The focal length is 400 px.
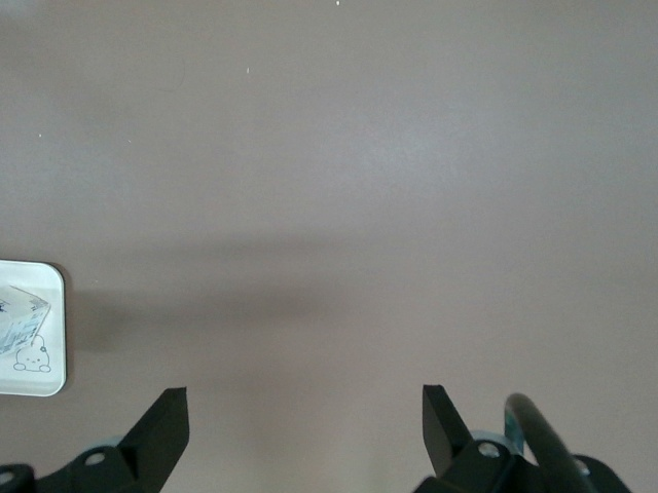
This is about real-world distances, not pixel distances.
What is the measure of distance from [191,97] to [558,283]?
0.61m

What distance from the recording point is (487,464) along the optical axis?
10.0 centimetres

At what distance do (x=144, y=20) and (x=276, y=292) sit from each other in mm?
432

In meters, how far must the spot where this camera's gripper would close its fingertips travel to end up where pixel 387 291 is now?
0.45

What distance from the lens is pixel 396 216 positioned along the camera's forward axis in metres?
0.59

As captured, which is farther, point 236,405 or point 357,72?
point 236,405

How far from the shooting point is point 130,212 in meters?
0.60

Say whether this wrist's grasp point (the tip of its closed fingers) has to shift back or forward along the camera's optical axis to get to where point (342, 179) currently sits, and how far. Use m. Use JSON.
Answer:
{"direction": "forward", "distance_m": 0.417}

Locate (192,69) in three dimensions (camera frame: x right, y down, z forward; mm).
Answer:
(-198, -256, 565)

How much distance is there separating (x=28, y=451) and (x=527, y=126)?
940 mm

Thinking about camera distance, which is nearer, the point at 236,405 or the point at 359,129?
the point at 359,129

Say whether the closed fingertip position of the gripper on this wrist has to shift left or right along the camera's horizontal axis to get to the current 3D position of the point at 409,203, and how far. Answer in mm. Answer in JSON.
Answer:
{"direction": "right", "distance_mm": 125}

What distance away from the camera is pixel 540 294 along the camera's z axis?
1.956ft

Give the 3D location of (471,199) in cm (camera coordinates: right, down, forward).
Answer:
(20.4, -7.1, 58.0)

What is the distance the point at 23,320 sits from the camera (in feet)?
1.86

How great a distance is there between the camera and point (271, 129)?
57.4cm

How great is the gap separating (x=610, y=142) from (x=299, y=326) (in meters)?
0.53

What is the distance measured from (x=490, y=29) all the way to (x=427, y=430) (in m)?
0.58

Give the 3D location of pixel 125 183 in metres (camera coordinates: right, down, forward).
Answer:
(-0.307, -0.097, 0.590)

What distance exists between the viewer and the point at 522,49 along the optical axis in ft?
1.80

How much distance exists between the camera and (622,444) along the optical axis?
0.63 m

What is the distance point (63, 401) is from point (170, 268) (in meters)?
0.29

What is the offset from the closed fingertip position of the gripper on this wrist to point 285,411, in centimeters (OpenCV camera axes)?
(-6.3, 20.1, 47.0)

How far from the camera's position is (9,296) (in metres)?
0.60
